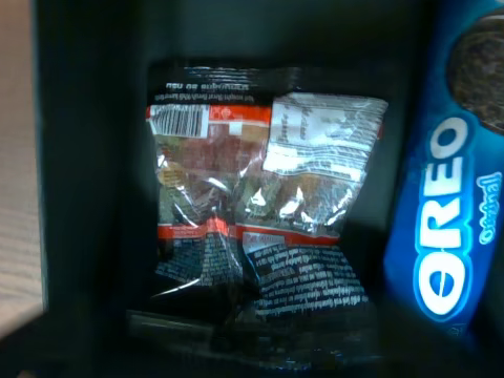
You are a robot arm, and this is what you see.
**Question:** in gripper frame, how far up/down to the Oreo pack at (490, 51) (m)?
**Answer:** up: 0.063 m

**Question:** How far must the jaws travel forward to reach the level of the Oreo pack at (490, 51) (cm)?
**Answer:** 6.6 cm

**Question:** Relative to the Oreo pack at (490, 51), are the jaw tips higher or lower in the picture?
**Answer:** lower

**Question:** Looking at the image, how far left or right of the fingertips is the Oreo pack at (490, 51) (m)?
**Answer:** right: 0.099 m

